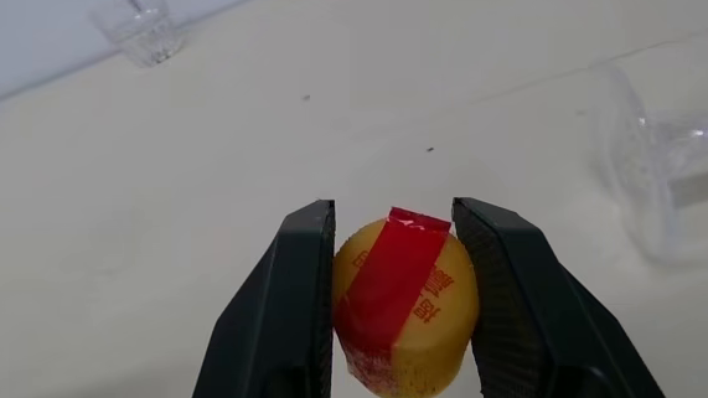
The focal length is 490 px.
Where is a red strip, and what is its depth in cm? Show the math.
Position in the image: (372, 310)
Endpoints: (349, 364), (418, 213)
Size in the image = √((418 − 349)² + (364 − 213)²) = 166 px
Real size ≈ 2.8 cm
Depth = focal length × real size ÷ size in the image = 490 × 2.8 ÷ 166 = 8.3 cm
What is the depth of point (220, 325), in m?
0.065
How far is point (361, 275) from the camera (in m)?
0.080
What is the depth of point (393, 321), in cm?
7.5
